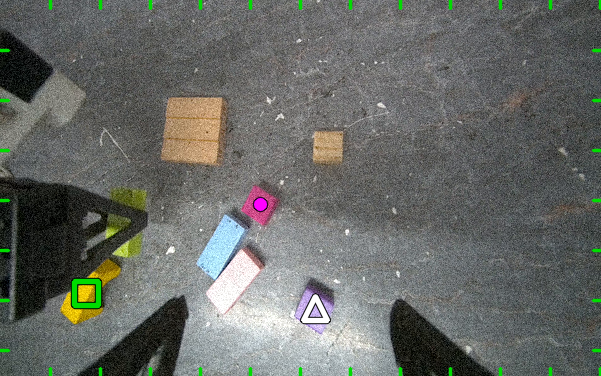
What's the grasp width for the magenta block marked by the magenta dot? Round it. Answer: 3 cm
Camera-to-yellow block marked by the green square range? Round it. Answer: 23 cm
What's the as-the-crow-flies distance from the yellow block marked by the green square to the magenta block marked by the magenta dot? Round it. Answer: 22 cm
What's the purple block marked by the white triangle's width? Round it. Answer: 3 cm
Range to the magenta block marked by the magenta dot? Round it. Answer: 22 cm
